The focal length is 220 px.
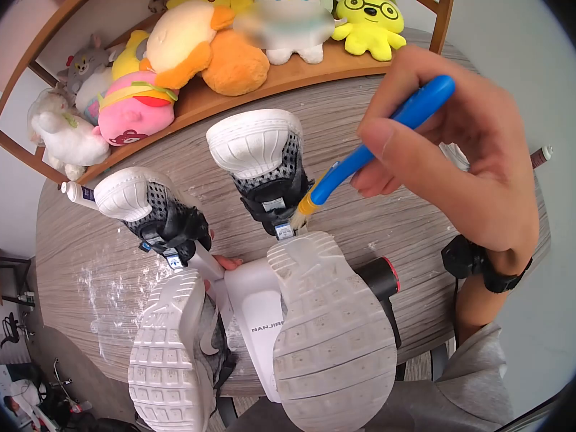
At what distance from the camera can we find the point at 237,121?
0.425 ft

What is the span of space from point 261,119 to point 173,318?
0.18 metres

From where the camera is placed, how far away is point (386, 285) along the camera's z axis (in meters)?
0.26

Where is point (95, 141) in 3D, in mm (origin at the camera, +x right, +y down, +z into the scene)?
(-388, -150, 301)

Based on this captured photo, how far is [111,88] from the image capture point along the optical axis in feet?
0.85

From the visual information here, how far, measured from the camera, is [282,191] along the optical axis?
0.610 ft

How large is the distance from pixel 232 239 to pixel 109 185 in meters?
0.24

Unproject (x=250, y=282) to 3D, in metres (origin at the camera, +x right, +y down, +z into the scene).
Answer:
(-0.049, 0.087, 0.279)

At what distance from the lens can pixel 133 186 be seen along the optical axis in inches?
5.66

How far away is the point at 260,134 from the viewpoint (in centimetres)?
13.3

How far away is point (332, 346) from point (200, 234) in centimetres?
18.9

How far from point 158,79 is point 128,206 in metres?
0.28

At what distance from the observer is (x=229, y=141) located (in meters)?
0.13

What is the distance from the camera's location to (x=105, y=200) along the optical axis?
13.3cm

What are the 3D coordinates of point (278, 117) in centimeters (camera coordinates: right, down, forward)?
(-0.6, -6.8, 14.2)

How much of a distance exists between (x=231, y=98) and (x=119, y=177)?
29.6 cm

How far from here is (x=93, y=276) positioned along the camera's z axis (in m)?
0.38

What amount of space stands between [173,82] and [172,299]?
1.066ft
